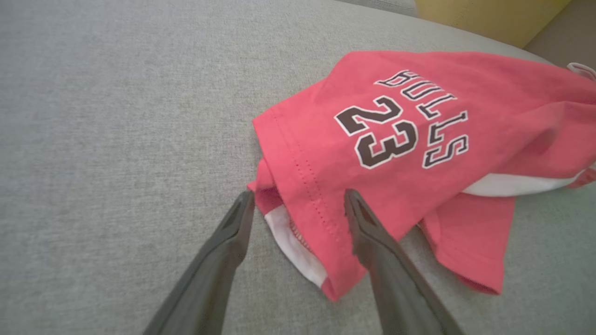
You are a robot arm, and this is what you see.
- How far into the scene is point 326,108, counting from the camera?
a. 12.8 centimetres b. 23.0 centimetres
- a
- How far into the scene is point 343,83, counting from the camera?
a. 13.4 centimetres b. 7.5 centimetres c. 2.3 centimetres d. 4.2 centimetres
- a
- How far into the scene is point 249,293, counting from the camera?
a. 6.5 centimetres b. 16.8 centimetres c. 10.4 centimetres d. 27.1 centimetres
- c
